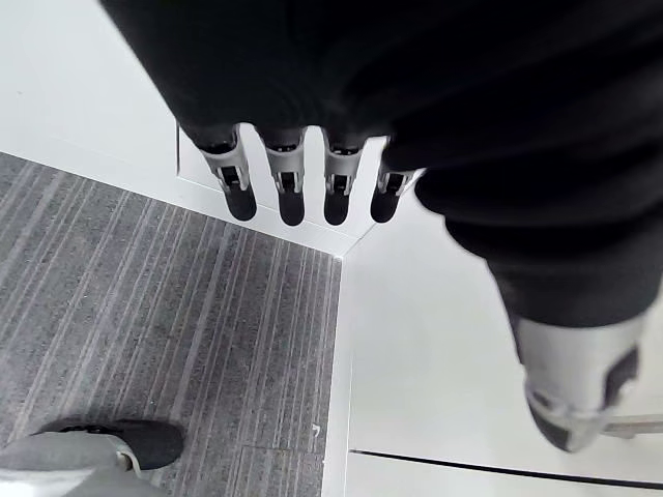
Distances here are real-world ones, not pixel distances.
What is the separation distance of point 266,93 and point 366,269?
57.2 centimetres

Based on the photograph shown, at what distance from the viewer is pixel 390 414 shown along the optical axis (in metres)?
0.43

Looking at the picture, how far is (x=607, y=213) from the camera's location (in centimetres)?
6.0

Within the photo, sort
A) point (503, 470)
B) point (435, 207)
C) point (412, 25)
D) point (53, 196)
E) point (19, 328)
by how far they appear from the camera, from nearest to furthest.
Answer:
point (412, 25)
point (435, 207)
point (503, 470)
point (19, 328)
point (53, 196)

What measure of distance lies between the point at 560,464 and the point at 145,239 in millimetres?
677

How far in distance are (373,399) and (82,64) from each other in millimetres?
618

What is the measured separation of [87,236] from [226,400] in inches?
15.12

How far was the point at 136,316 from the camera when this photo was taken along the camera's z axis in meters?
0.55

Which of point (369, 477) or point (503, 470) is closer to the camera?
point (503, 470)

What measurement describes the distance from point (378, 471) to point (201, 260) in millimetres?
482

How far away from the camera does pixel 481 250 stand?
9.7 cm

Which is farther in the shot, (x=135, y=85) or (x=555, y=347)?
(x=135, y=85)

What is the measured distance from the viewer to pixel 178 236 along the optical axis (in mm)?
633

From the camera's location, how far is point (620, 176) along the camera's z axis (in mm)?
56

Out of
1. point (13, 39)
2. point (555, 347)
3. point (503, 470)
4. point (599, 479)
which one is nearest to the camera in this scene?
point (555, 347)

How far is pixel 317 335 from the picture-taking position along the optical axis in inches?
26.27

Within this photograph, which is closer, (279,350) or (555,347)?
(555,347)

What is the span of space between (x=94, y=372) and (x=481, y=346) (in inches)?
22.10

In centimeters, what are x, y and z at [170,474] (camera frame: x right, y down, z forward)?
(-25.5, 33.1, 47.5)

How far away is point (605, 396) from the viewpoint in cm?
11.5

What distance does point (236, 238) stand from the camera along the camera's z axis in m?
0.68

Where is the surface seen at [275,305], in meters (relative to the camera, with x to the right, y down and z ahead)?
(-0.134, 0.103, 0.656)

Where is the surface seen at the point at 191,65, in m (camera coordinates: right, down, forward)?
(-0.029, -0.037, 0.061)
